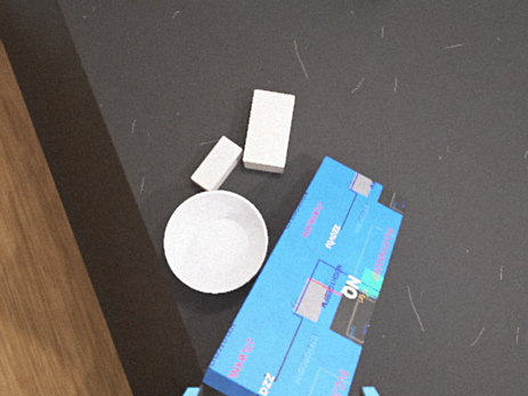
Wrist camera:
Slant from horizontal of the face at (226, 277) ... 67 deg
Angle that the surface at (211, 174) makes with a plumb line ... 90 deg
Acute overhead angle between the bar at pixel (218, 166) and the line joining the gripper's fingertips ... 55 deg
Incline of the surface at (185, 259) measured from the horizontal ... 67 deg
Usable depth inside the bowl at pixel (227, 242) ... 0.05 m
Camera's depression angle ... 79 deg
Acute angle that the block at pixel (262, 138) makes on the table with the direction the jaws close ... 82 deg
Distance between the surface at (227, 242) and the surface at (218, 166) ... 0.09 m
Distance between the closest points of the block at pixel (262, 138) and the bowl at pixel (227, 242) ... 0.05 m
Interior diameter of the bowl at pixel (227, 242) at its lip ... 0.10 m
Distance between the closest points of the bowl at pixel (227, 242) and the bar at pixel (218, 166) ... 0.02 m
